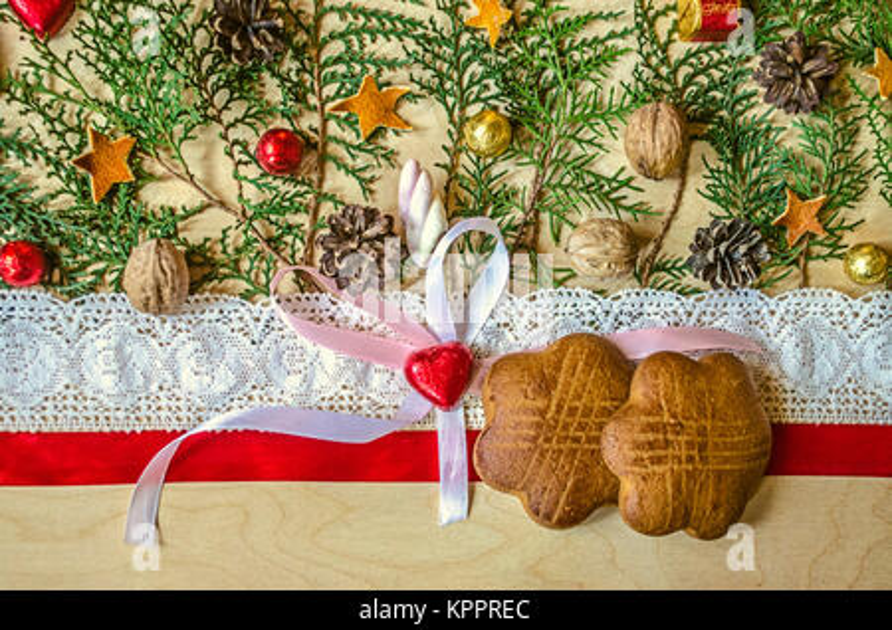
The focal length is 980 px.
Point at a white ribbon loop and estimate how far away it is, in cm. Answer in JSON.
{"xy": [448, 333], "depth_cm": 47.1}
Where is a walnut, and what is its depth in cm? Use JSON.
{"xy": [657, 139], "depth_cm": 46.0}
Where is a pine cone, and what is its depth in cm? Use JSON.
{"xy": [357, 248], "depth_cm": 46.3}
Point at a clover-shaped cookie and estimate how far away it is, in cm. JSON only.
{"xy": [554, 426], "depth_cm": 45.1}
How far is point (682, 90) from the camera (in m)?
0.478
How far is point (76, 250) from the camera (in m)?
0.475
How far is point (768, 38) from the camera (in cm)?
47.6
